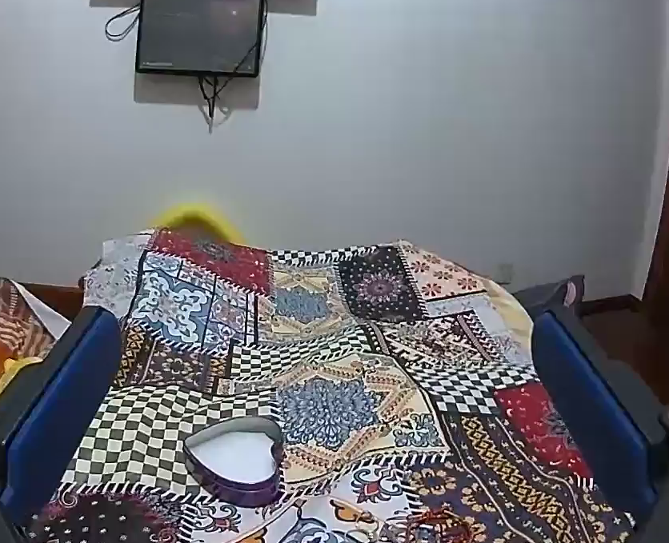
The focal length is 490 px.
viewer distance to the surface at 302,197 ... 1.68 m.
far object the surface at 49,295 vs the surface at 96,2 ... The surface at 96,2.
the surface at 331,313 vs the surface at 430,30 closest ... The surface at 331,313.
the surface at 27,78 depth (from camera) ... 1.32 m.
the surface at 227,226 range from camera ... 1.66 m.
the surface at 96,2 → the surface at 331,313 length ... 1.26 m.
